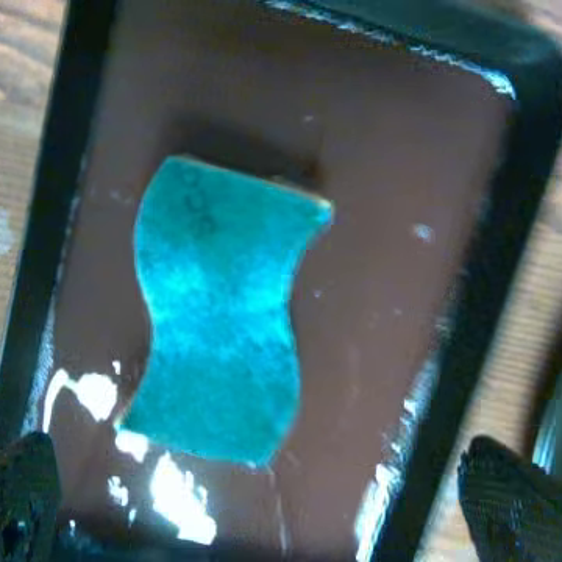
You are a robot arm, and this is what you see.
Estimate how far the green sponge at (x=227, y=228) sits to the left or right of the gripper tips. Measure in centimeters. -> left by 1.2 cm
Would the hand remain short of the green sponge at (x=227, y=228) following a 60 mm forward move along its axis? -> yes
